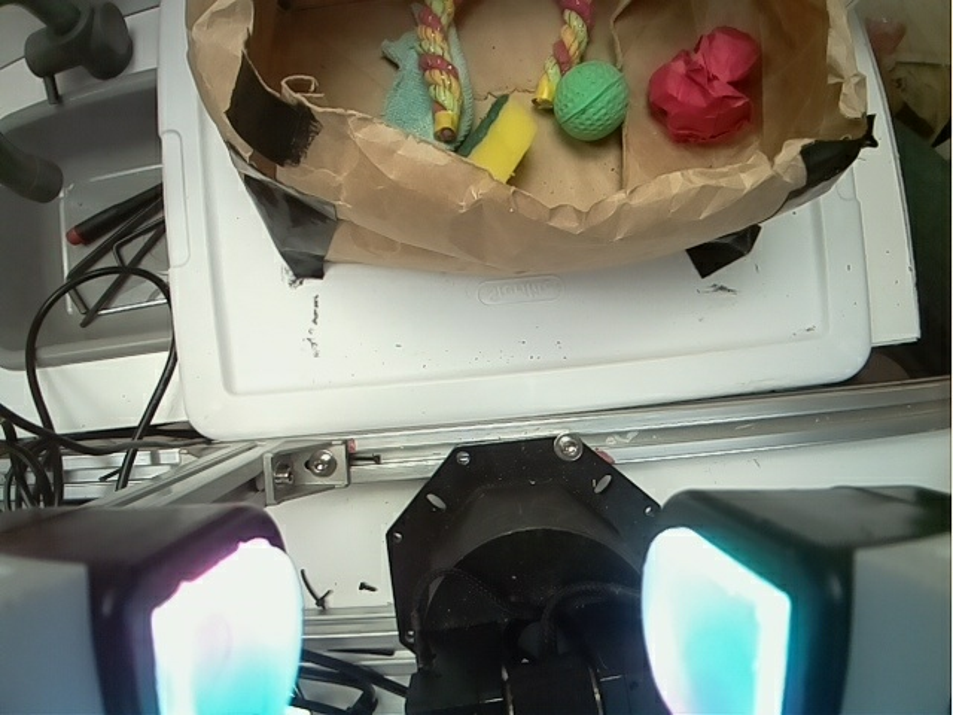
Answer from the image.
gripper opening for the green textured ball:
0.037 m
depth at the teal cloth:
0.259 m
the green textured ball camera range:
0.246 m
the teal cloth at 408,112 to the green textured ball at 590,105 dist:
0.095 m
